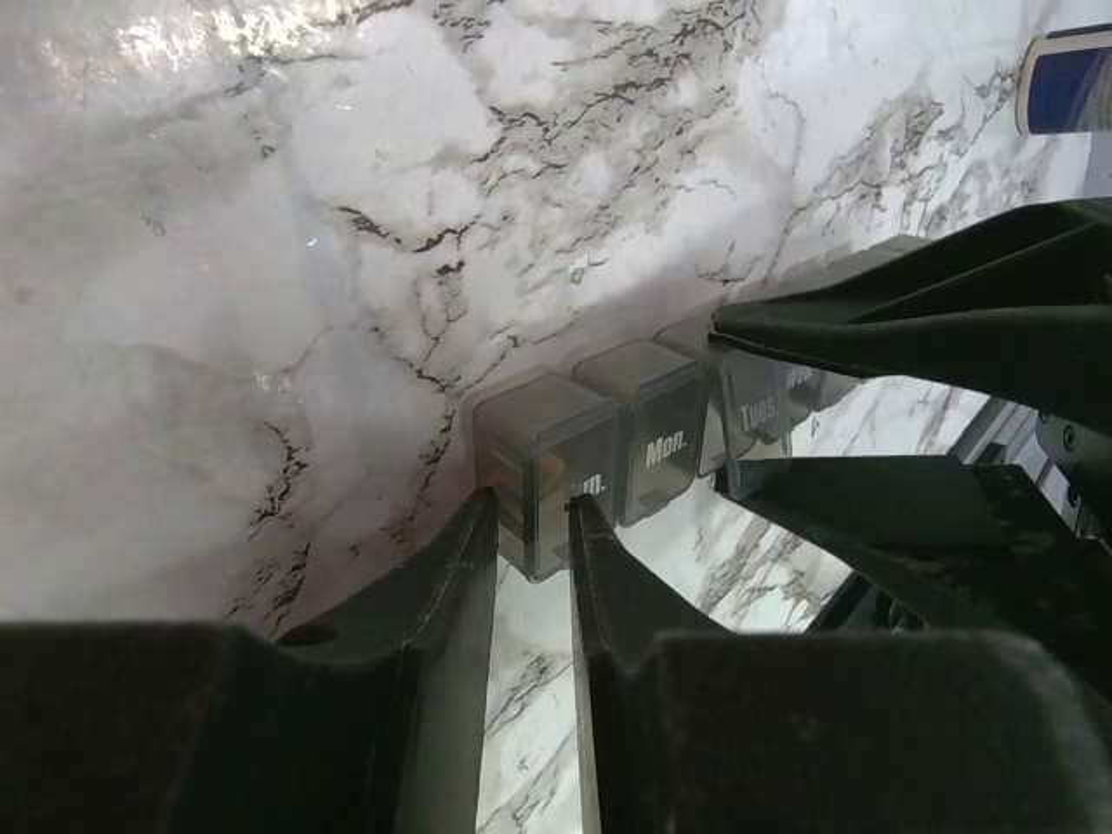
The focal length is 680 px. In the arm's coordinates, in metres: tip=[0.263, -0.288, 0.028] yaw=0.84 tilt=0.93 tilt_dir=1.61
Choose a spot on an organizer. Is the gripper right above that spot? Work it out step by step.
Organizer: pixel (643, 435)
Where the gripper would land: (531, 510)
Error right in the image: about 0.026 m
Error up in the image: about 0.013 m
Image right, in the arm's axes = (cos(yaw), sin(yaw)) = (cos(0.84), sin(0.84)) = (0.667, 0.745)
Image up, in the arm's axes = (-sin(yaw), cos(yaw)) = (-0.745, 0.667)
Move = error right * image right + error up * image up = 0.026 * (0.667, 0.745) + 0.013 * (-0.745, 0.667) = (0.008, 0.028) m
New position = tip + move = (0.263, -0.288) + (0.008, 0.028) = (0.271, -0.260) m
Length of the move = sqrt(0.008^2 + 0.028^2) = 0.029 m
Lined up (within 0.02 m)? 0.029 >= 0.02, so no
